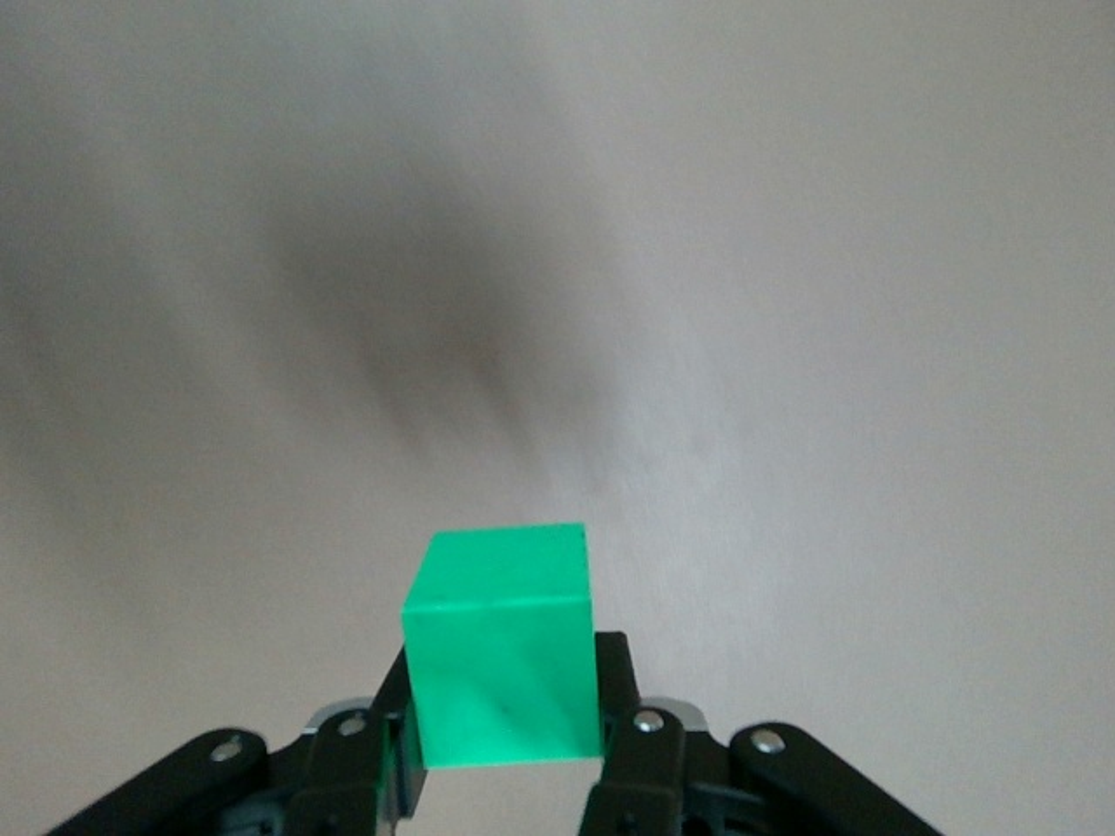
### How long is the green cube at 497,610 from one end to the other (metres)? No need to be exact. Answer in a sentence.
The span of the green cube at 497,610 along its longest direction is 0.05 metres.

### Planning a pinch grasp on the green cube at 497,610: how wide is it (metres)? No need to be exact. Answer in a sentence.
To grasp the green cube at 497,610, the gripper must open about 0.03 metres.

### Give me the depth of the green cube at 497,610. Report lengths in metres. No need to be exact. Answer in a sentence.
Along the camera's viewing axis, the green cube at 497,610 is 0.12 metres out.

